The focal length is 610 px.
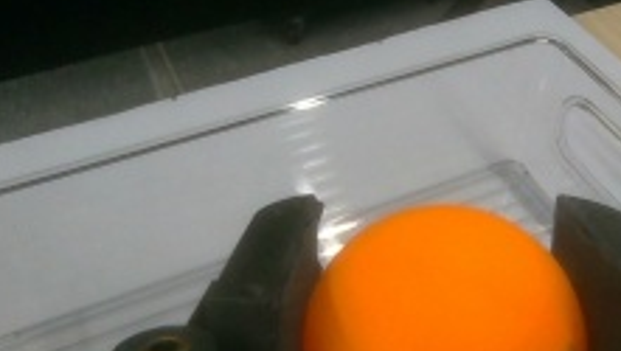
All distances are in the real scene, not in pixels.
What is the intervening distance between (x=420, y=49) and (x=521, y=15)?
0.077 m

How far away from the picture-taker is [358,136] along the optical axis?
0.248 m

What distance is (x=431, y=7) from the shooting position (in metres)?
1.574

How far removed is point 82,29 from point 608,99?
1.119 metres

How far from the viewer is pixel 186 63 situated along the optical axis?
1.431 metres

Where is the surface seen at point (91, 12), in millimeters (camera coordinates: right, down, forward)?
(-391, -293, 1168)

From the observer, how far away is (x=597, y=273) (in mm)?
78

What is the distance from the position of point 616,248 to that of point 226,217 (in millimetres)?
191

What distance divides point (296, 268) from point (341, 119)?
16.0 cm

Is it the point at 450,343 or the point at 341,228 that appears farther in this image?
the point at 341,228

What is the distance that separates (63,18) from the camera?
1158 millimetres

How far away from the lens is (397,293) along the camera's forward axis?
7.9cm

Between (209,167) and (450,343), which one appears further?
(209,167)

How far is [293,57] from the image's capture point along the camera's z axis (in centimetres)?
144.8

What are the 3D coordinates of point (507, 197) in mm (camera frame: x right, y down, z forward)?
(93, 11, 281)

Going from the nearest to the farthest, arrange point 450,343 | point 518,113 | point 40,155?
1. point 450,343
2. point 518,113
3. point 40,155

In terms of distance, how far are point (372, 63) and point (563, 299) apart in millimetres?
292

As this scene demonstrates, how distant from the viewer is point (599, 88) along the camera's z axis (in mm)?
232

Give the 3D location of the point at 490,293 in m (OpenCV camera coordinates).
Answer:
(0.023, 0.015, 0.077)

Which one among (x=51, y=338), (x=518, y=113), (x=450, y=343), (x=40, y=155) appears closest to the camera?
(x=450, y=343)

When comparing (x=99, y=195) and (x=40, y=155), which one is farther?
(x=40, y=155)

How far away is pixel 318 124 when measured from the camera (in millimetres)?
236

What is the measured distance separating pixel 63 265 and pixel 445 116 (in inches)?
6.37
